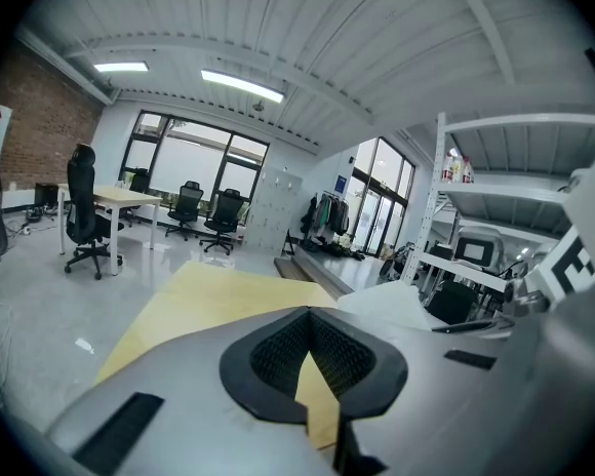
From where this photo was taken, how far away is the point at 222,166?
(A) 188 cm
(B) 330 cm
=> B
The point at 225,211 is it farther from camera than the point at 429,169?
(A) No
(B) Yes
=> A
Has the point at 371,208 got more than 280 cm of space between it and the camera?
(A) No
(B) Yes
=> B
